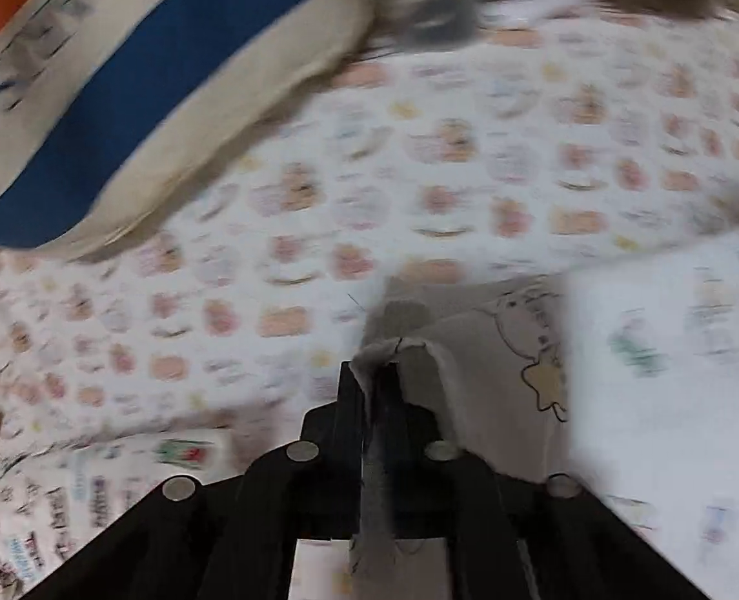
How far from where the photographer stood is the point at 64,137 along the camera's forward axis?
0.609ft

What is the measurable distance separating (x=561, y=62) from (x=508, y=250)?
0.17 m

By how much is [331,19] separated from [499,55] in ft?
0.44

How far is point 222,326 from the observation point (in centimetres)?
32.0

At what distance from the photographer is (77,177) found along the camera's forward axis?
0.685 feet

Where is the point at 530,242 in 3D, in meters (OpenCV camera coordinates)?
(0.126, -0.043, 0.289)

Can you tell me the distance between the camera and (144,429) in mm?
324

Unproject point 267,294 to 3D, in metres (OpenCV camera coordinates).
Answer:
(-0.082, -0.004, 0.313)

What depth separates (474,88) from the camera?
0.875 feet

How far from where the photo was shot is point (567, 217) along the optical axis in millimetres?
291

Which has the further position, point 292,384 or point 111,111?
point 292,384

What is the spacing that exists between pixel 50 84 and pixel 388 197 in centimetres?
25.9

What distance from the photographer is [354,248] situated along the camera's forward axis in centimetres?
30.5

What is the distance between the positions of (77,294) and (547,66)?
48.3cm

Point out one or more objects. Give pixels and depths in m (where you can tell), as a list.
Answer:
- pants (718, 389)
- bear-print sheet (428, 176): 0.286 m

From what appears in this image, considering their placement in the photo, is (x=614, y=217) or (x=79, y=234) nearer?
(x=79, y=234)

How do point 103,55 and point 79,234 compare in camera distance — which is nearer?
point 103,55

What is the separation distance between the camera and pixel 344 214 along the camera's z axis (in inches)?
11.83
